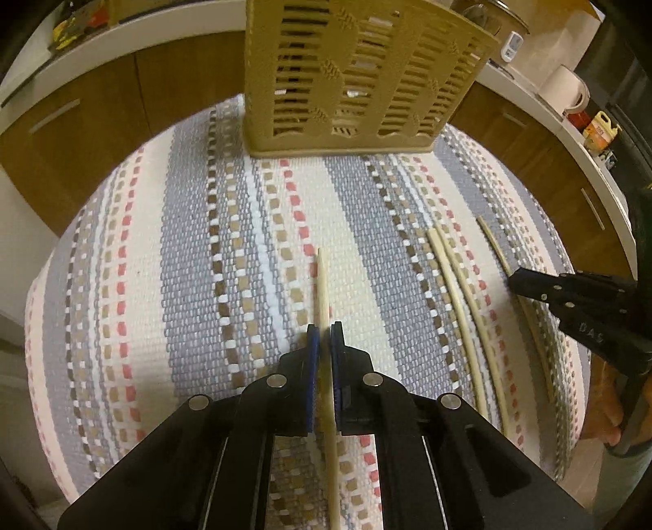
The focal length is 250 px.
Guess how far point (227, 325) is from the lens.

The depth is 12.7 centimeters.

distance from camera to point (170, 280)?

Somewhere near 13.0 centimeters.

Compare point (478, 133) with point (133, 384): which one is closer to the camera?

Going with point (133, 384).

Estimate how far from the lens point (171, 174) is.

It's 15.9 centimeters away.

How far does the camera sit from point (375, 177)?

Estimated at 19.0 centimeters.

